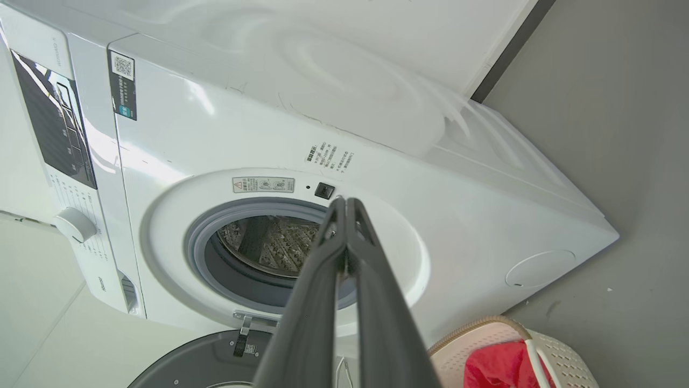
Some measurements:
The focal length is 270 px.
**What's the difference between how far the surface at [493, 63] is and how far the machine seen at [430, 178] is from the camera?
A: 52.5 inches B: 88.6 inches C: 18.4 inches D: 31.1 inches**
C: 18.4 inches

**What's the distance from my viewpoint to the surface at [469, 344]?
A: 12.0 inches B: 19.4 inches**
B: 19.4 inches

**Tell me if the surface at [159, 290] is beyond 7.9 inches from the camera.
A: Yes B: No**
A: Yes

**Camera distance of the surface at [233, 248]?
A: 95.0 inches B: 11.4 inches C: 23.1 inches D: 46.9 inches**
C: 23.1 inches

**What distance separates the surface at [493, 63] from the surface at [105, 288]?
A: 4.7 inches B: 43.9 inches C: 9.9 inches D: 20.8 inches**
B: 43.9 inches

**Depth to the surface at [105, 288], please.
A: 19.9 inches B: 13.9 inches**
A: 19.9 inches

